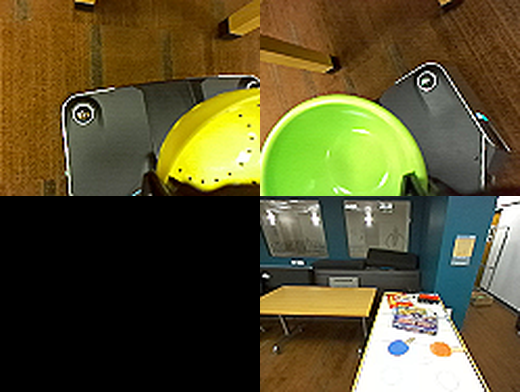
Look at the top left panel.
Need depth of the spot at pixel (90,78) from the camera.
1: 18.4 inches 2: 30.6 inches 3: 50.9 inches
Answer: 2
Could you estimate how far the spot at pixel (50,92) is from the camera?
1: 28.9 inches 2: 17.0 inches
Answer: 1
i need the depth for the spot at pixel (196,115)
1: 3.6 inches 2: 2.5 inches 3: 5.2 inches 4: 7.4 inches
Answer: 3
